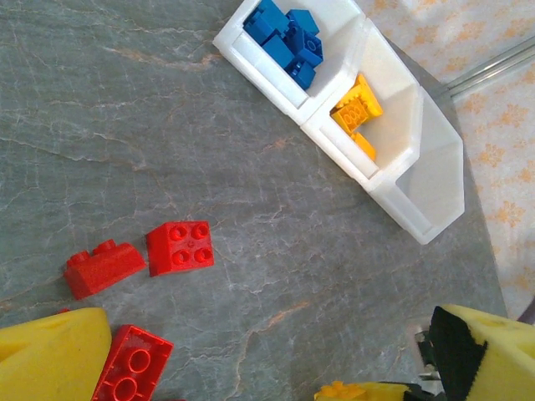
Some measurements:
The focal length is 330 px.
If the left and right halves of the photo were swapped, would the part of the white three-compartment tray at x=413, y=179 end up in the left half? Answer: Yes.
To centre the red lego at x=179, y=246 in the photo, should the camera be panned right or left? Answer: Left.
Looking at this photo directly, which side of the picture is the white three-compartment tray at x=413, y=179 on, left or right? Answer: Right.
